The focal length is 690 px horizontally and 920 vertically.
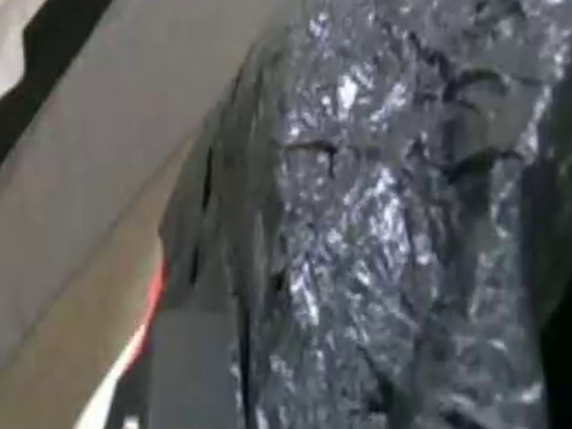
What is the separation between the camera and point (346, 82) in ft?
0.382

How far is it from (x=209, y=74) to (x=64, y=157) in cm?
26.9

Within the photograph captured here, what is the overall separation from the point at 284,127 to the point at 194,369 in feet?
0.110

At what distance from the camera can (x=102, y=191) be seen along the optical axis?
72.0cm

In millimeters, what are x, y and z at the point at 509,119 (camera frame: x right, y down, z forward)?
(30, -10, 101)

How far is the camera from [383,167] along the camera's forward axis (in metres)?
0.105

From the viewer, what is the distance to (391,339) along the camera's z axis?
94 mm

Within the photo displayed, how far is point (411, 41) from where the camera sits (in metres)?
0.116

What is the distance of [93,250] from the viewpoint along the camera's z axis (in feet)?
2.406

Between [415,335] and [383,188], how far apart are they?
18 millimetres

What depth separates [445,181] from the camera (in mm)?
101

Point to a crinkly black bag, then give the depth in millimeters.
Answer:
(428,218), 100 millimeters

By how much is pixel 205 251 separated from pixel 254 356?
0.027 meters

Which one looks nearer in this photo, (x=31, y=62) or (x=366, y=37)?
(x=366, y=37)

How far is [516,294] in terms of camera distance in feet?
0.303

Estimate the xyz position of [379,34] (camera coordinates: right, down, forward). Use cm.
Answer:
(1.5, -2.2, 11.9)

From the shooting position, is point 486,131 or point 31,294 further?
point 31,294

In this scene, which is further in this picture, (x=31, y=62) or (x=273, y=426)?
(x=31, y=62)
